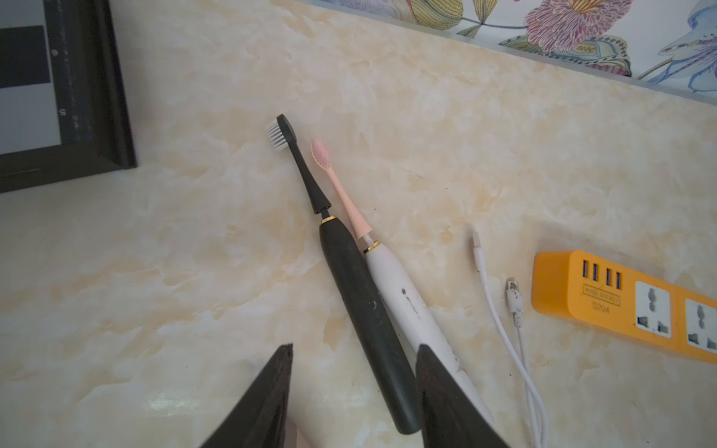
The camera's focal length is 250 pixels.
**Question:** Are my finger tips less than 6.1 inches off from the black toothbrush at [357, 295]?
1: Yes 2: No
**Answer:** 1

**Question:** Are my finger tips less than 2 inches off from the white toothbrush at [403, 298]?
1: No 2: Yes
**Answer:** 1

**Question:** Are my finger tips less than 10 inches off from the orange power strip at [604, 295]?
1: No 2: Yes
**Answer:** 2

